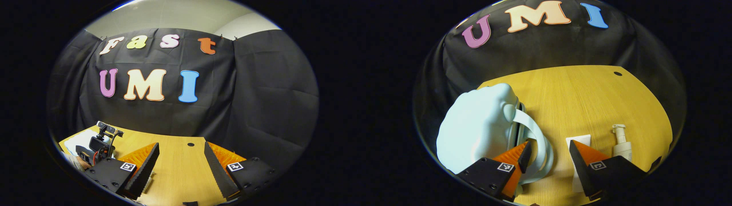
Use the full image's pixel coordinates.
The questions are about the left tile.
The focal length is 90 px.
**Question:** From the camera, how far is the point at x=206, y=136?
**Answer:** Roughly 0.873 m.

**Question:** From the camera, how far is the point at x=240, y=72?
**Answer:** Roughly 0.770 m.

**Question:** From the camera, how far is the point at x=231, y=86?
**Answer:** Roughly 0.843 m.

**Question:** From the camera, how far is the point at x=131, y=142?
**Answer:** Roughly 0.567 m.

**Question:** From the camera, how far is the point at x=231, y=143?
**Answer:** Roughly 0.778 m.

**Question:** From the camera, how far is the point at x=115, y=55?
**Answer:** Roughly 0.618 m.

